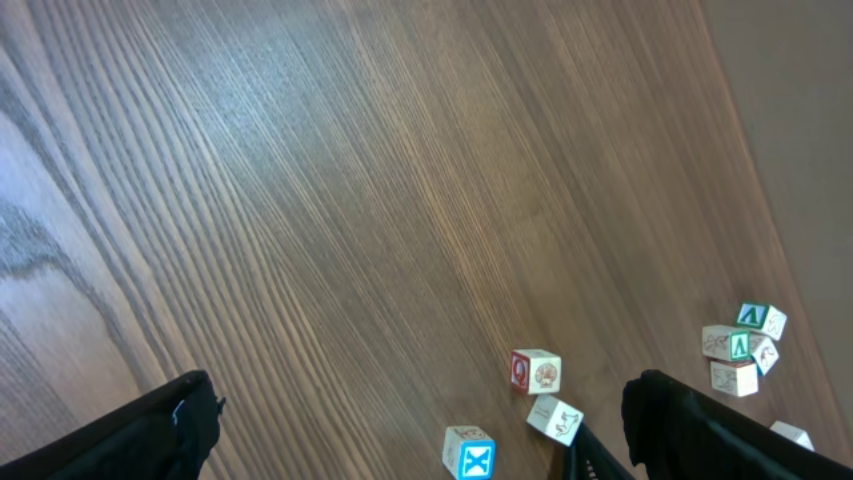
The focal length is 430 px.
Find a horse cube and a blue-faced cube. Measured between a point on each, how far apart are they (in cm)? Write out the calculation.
Horse cube: at (540, 362), depth ~ 35.2 cm
Blue-faced cube: at (469, 451), depth ~ 32.8 cm
Difference in the image plane ~ 8.6 cm
Depth difference = 35.2 - 32.8 = 2.4 cm
Distance = sqrt(difference in the image plane**2 + depth difference**2) = sqrt(8.6**2 + 2.4**2) = 8.9 cm
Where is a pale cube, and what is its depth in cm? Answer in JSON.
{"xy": [733, 375], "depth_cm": 43.8}
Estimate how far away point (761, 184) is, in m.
0.49
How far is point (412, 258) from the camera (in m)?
0.35
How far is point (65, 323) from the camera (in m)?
0.27
